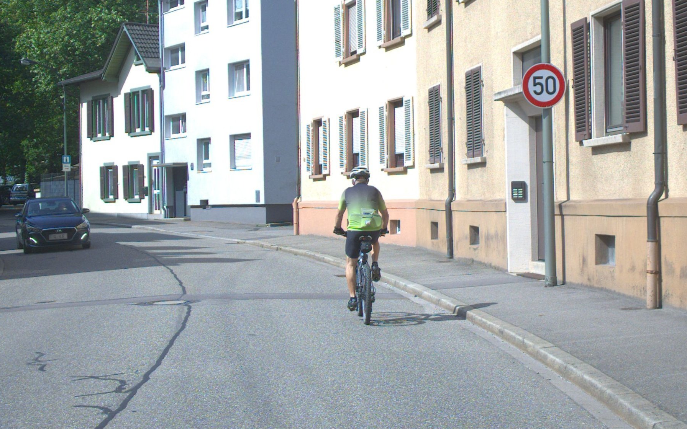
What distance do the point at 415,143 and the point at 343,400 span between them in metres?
19.7

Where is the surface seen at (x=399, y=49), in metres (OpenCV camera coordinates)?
(1.28, -3.75, 30.08)

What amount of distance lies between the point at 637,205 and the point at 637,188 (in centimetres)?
36

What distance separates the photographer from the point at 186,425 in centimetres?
848

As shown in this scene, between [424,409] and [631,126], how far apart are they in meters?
8.10

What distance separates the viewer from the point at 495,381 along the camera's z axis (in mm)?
10406

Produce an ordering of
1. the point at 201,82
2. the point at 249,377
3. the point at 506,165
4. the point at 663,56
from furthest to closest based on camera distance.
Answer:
the point at 201,82 → the point at 506,165 → the point at 663,56 → the point at 249,377

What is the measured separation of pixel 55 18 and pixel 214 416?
68.4 meters

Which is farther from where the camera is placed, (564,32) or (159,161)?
(159,161)

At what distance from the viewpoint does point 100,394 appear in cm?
976

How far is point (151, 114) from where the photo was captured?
196 feet

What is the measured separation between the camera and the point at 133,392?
387 inches

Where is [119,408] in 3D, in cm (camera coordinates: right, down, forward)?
(-155, 133, 908)

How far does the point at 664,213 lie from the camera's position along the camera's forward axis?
13.8 meters

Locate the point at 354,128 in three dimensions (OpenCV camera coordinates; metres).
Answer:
(0.29, -2.20, 33.63)

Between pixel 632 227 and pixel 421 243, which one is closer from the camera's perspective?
pixel 632 227

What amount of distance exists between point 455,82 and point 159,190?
34.9m

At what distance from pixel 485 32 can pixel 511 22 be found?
5.74 feet

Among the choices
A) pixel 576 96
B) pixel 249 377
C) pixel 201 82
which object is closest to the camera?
pixel 249 377

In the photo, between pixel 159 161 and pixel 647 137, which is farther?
pixel 159 161

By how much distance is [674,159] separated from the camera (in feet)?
45.5

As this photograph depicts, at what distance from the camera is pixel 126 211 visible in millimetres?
61958

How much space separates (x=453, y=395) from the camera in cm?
963
